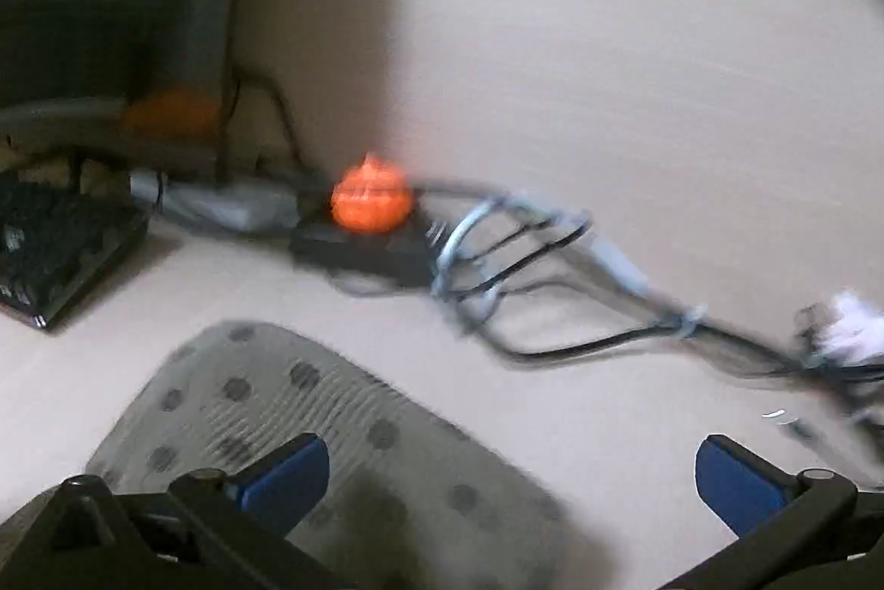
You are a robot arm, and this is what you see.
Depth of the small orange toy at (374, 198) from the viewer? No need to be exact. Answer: 38 cm
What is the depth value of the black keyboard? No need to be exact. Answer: 31 cm
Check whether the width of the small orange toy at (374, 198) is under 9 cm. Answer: yes
